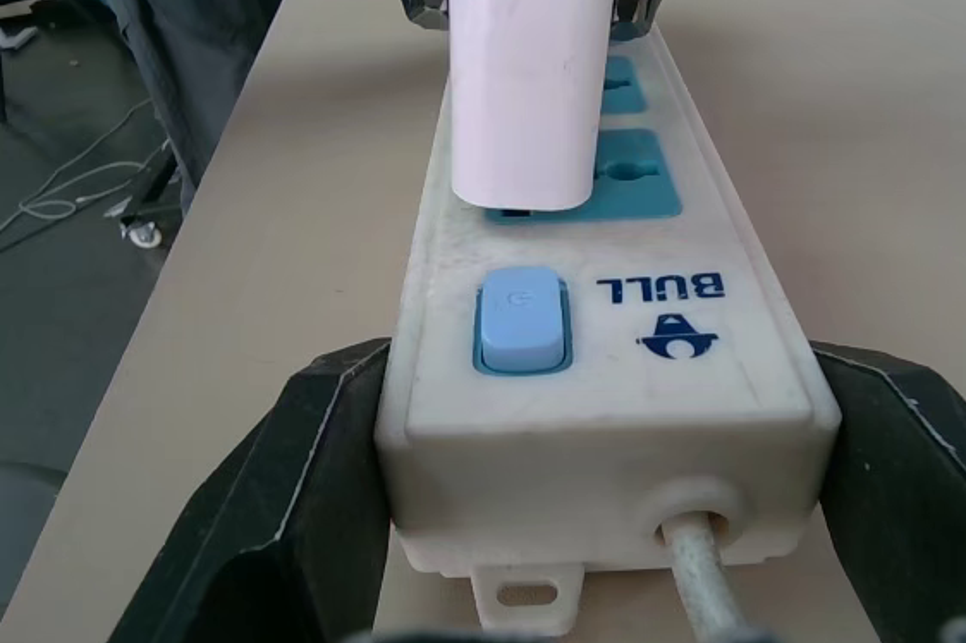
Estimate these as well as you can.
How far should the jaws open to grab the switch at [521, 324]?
11 mm
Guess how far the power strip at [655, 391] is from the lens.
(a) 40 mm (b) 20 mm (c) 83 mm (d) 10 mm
(c)
